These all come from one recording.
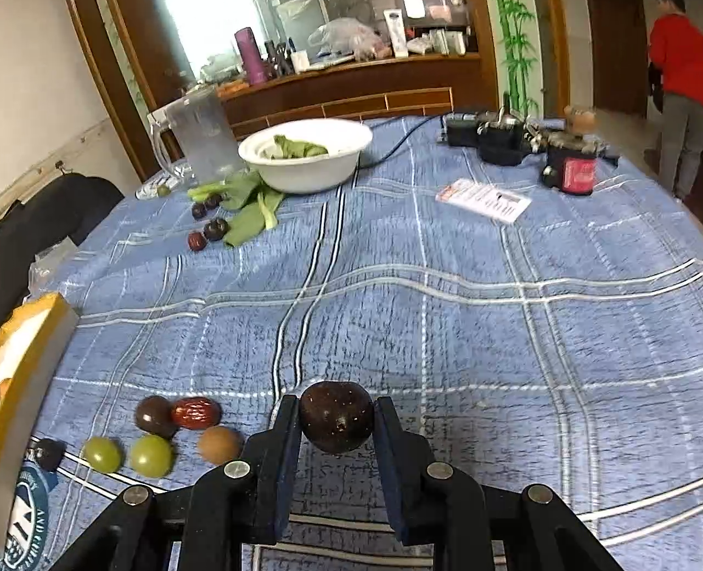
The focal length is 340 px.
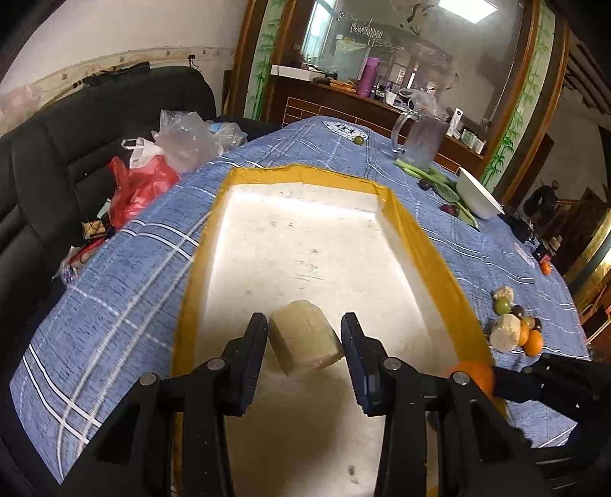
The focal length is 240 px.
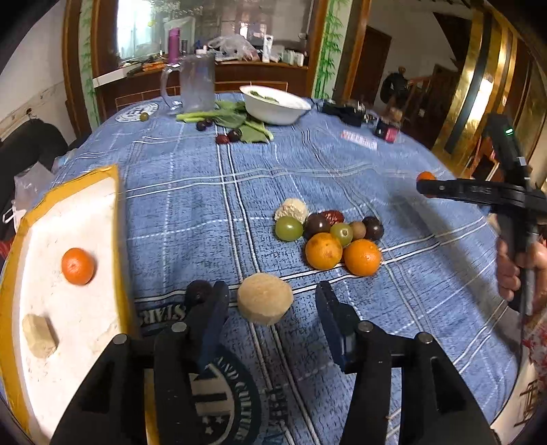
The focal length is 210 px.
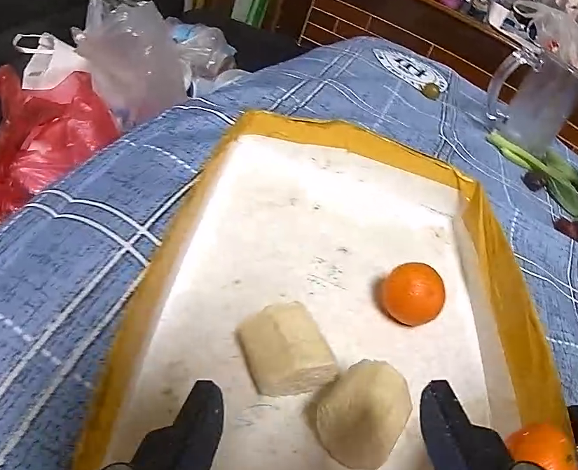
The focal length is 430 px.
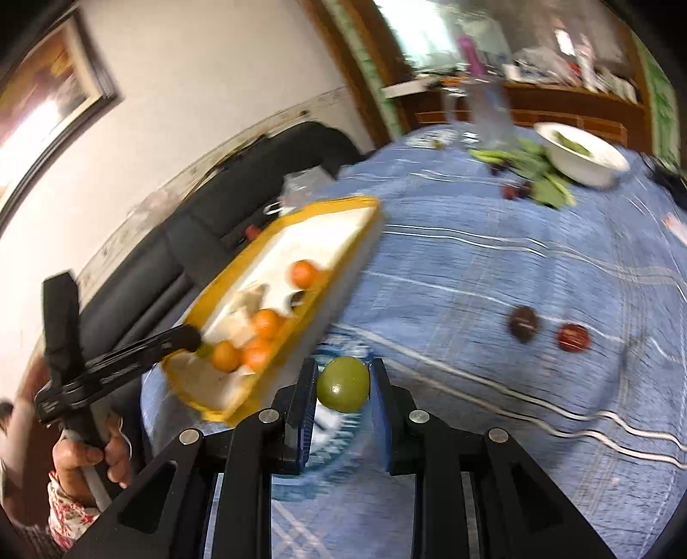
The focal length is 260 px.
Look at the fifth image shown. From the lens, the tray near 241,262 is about 36.9 centimetres away.
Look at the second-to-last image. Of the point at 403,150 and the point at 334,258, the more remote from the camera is the point at 403,150.
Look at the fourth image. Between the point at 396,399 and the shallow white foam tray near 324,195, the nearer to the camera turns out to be the point at 396,399.
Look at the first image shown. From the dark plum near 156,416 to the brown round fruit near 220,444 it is 4.9 centimetres.
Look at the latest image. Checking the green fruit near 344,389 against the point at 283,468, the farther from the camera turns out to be the green fruit near 344,389.
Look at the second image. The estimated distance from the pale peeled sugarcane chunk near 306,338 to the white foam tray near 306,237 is 13.1 centimetres.
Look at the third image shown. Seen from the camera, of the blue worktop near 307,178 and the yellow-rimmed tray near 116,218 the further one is the blue worktop.
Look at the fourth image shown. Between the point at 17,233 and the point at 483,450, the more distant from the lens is the point at 17,233.
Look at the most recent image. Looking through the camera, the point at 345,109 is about 141.3 centimetres away.
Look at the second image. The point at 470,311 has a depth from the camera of 14.1 centimetres.
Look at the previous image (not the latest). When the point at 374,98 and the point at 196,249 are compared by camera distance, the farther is the point at 374,98.
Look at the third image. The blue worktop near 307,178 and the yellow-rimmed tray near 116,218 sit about 23.3 centimetres from each other.
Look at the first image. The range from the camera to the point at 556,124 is 43.4 centimetres.
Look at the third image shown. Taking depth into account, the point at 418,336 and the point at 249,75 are 115.8 centimetres apart.
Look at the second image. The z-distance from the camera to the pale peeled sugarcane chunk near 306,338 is 10.9 centimetres.
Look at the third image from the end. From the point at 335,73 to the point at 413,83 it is 231.0 centimetres.
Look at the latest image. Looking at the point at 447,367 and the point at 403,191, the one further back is the point at 403,191.
